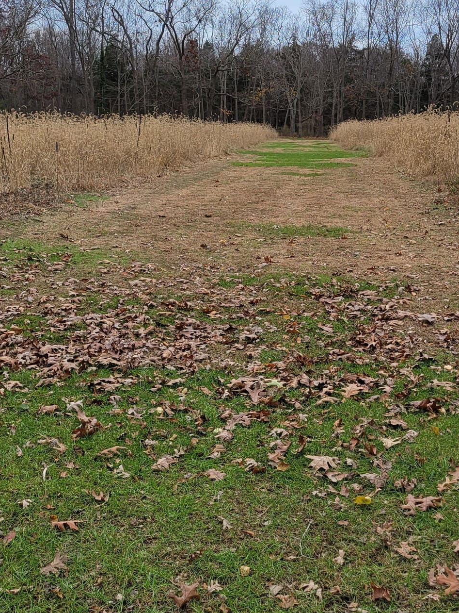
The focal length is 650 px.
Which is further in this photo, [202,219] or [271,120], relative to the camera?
[271,120]

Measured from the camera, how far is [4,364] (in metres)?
5.50

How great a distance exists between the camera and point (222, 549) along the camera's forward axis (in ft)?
10.9

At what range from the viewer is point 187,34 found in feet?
155

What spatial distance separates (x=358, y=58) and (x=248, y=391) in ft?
210

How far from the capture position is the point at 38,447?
431cm

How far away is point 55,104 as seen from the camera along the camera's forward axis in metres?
47.3

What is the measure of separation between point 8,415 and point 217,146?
23.1 m

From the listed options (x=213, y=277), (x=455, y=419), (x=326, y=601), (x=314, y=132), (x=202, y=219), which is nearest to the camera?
(x=326, y=601)

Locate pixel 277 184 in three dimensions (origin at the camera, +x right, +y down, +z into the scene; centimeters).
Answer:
(136, -336, 1749)

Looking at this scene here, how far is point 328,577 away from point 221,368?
2.54 metres

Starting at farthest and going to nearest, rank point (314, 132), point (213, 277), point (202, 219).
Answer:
1. point (314, 132)
2. point (202, 219)
3. point (213, 277)

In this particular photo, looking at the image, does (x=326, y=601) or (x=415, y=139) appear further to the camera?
(x=415, y=139)

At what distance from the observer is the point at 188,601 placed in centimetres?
300

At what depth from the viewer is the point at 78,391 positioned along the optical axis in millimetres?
5089

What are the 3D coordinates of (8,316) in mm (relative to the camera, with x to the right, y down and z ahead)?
(-2115, 79, 6605)

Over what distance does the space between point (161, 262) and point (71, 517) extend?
544 cm

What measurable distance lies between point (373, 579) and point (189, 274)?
18.1ft

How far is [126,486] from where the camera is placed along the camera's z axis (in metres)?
3.88

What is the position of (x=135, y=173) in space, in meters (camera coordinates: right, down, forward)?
(-2.44, -3.60, 17.62)

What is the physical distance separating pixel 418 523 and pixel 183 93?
44336 millimetres

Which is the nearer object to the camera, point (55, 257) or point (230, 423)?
point (230, 423)

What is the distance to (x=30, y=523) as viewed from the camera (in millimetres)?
3564
